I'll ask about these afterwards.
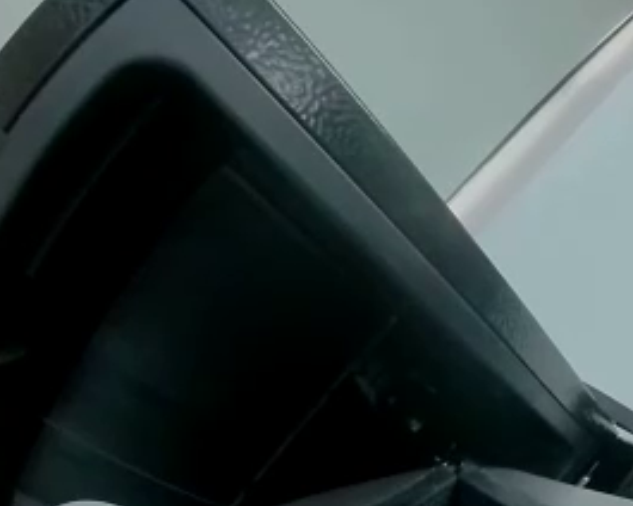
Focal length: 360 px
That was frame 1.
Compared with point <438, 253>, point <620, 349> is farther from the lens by 21.8 inches.
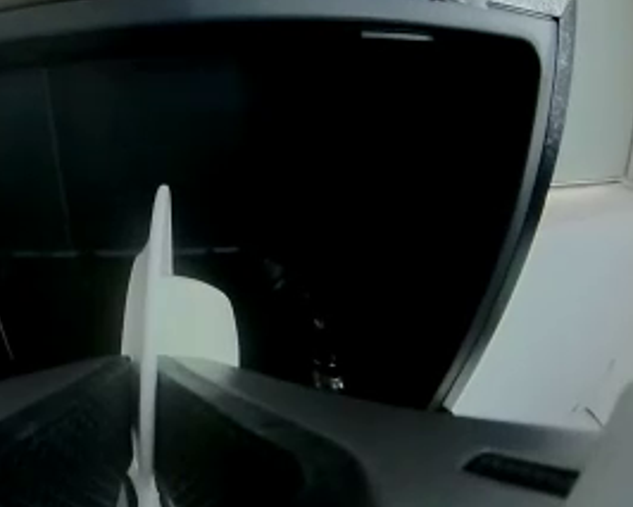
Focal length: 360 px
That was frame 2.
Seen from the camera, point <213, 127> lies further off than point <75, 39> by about 11.6 inches.
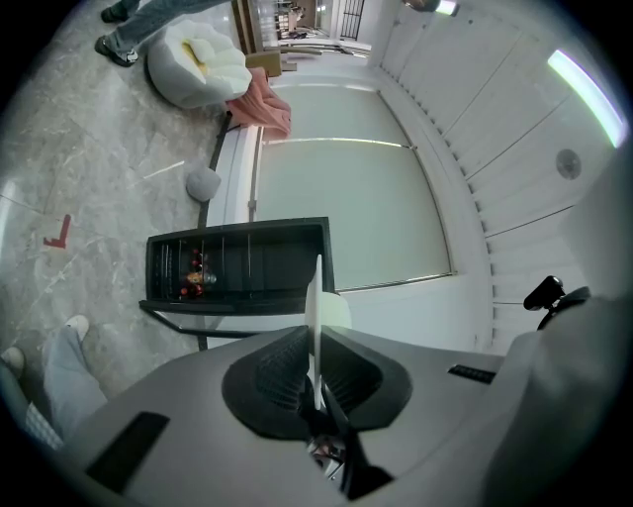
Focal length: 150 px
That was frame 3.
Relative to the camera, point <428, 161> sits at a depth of 56.1 inches.
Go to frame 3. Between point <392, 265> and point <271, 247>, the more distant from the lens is point <392, 265>.
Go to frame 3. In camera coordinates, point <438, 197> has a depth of 54.8 inches.
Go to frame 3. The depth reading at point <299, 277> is 33.7 inches.
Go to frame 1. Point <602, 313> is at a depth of 25.8 inches.
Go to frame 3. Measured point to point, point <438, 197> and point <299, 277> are 70.8 inches apart.
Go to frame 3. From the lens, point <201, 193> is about 37.4 inches away.
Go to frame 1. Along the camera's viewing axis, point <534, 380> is 5.6 inches out.
